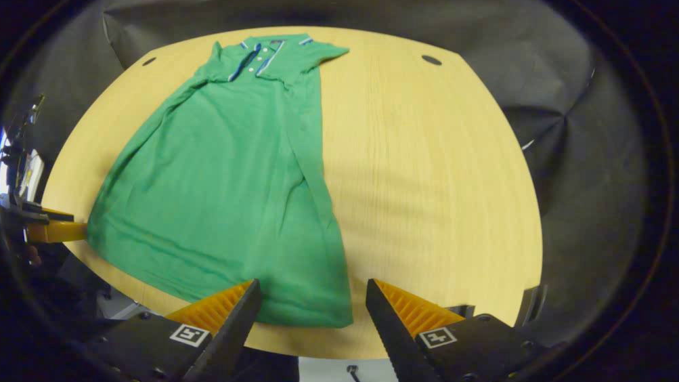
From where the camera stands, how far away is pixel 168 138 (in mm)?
218

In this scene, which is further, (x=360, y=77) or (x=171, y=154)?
(x=360, y=77)

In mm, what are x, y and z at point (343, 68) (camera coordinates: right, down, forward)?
(14, -251, 336)

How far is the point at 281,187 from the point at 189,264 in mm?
131

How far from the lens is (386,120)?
0.28m

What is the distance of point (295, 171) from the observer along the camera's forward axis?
221mm

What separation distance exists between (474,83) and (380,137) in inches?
15.06

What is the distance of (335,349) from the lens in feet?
0.51

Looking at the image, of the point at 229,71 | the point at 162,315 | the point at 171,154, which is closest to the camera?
the point at 162,315

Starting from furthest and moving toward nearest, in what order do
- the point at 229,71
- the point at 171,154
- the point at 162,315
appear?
the point at 229,71 > the point at 171,154 > the point at 162,315

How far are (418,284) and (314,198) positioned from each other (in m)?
0.14

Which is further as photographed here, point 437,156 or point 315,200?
point 437,156

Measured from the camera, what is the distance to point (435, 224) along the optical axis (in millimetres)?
219

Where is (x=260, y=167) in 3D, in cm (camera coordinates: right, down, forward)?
(-8.4, -2.8, 22.0)

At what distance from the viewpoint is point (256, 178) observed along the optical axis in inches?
8.41

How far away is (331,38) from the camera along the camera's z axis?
1.338 ft

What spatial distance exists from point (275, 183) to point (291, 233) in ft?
0.20

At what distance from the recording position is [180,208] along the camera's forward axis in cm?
18.5

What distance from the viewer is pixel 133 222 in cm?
16.1

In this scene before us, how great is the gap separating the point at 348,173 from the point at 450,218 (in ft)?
0.43

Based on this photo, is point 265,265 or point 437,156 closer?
point 265,265

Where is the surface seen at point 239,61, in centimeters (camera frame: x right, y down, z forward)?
(-18.4, -28.6, 31.7)

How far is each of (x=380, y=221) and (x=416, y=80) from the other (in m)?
0.32
